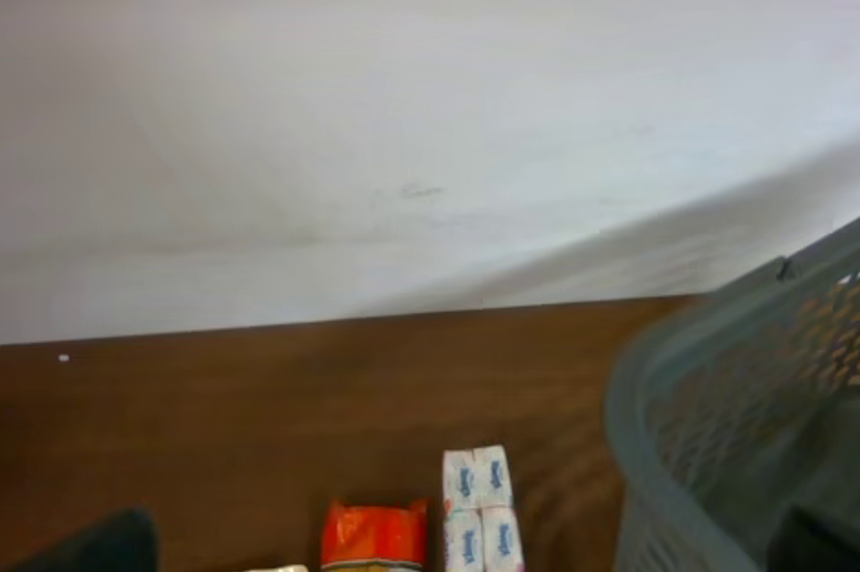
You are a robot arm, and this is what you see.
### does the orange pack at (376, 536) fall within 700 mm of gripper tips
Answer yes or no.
Yes

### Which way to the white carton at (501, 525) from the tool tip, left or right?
Right

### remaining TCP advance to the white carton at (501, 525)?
27.2 cm

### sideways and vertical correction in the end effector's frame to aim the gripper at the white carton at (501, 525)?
1.3 cm right; 26.4 cm down

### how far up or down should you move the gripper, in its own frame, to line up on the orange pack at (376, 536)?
29.5 cm down

